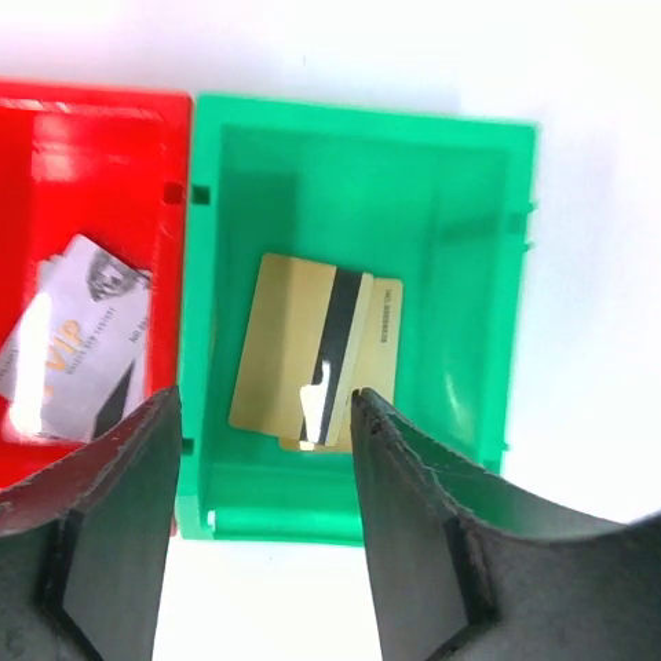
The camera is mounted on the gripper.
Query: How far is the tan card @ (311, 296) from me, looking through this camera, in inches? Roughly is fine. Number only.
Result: 11
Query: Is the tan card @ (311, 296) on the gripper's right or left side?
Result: right
